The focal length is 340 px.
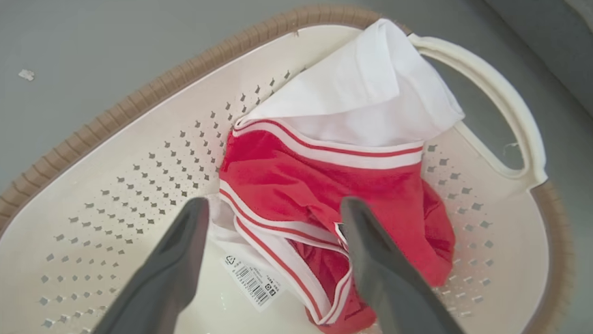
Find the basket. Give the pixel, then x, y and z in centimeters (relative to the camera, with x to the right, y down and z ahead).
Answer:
(119, 107), at (-9.0, -3.0, 16.4)

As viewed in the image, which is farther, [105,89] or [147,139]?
[105,89]

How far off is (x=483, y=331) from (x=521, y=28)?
0.30 meters

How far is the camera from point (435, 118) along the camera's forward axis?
21.2cm

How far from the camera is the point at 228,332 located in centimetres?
27.1

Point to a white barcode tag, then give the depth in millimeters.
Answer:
(254,281), 279 millimeters

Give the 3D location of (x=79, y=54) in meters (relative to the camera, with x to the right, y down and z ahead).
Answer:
(-0.223, -0.115, 0.323)

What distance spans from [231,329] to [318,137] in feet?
0.57

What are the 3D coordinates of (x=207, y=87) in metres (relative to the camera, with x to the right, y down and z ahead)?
(-0.053, -0.047, 0.193)

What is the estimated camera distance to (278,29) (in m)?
0.19

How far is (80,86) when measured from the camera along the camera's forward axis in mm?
315

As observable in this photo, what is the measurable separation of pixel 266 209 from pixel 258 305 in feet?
0.34

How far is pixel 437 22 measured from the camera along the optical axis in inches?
15.80

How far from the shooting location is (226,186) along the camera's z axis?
263mm

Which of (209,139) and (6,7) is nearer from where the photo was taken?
(209,139)

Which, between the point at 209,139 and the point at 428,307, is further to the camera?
the point at 209,139

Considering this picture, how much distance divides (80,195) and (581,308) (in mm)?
468

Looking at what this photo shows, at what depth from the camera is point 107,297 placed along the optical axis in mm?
239

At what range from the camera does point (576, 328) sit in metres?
0.34
